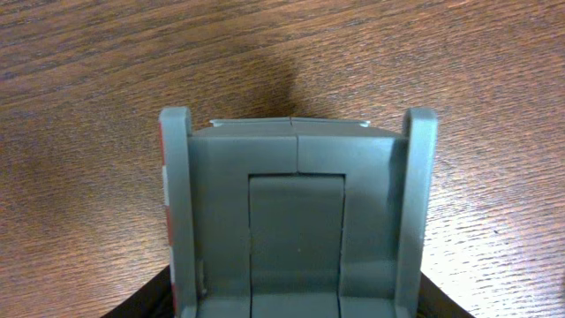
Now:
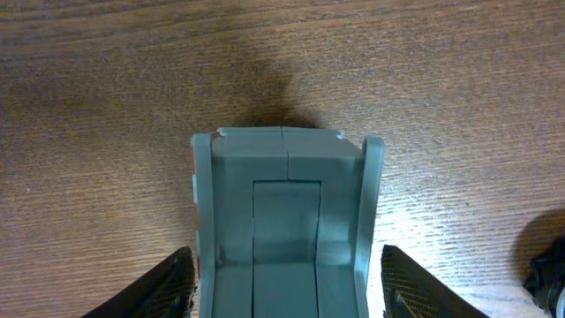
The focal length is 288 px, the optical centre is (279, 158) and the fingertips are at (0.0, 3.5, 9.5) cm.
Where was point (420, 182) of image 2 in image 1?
[433, 212]
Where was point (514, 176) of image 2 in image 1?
[551, 192]
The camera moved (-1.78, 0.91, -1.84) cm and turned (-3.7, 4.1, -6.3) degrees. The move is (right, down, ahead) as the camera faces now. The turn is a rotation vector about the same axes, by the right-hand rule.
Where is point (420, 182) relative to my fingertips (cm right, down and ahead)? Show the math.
In image 1: (433, 212)
Lens distortion: small
With the camera's turn undone = (433, 212) rotated by (3.7, -4.1, 6.3) degrees = (400, 206)
Parallax in y = 206 - 182 = 24 px
Pixels from centre = 206 - 158 = 48 px
Depth = (focal length · move down - pixels from centre · move ahead) / parallax = (288 · 0.91 - 48 · (-1.84)) / 24 = (262.08 - (-88.32)) / 24 = 350.4 / 24 = 14.6 cm
Right of the camera = (x - centre x) · depth / focal length = (420 - 279) · 14.6 / 288 = 7.1 cm
Down from the camera = (y - centre y) · depth / focal length = (182 - 158) · 14.6 / 288 = 1.2 cm
From the fingertips = (right, down, depth) - fingertips = (7.1, 1.2, 14.6) - (0.0, 3.5, 9.5) = (7.1, -2.3, 5.1) cm
Between the fingers? no
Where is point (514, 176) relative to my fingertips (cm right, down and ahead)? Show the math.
In image 1: (551, 192)
Lens distortion: small
With the camera's turn undone = (551, 192) rotated by (3.7, -4.1, 6.3) degrees = (509, 198)
Parallax in y = 198 - 176 = 22 px
Pixels from centre = 198 - 158 = 40 px
Depth = (focal length · move down - pixels from centre · move ahead) / parallax = (288 · 0.91 - 40 · (-1.84)) / 22 = (262.08 - (-73.6)) / 22 = 335.68 / 22 = 15.3 cm
Right of the camera = (x - centre x) · depth / focal length = (514 - 279) · 15.3 / 288 = 12.5 cm
Down from the camera = (y - centre y) · depth / focal length = (176 - 158) · 15.3 / 288 = 1.0 cm
From the fingertips = (right, down, depth) - fingertips = (12.5, 1.0, 15.3) - (0.0, 3.5, 9.5) = (12.5, -2.5, 5.8) cm
Between the fingers? no
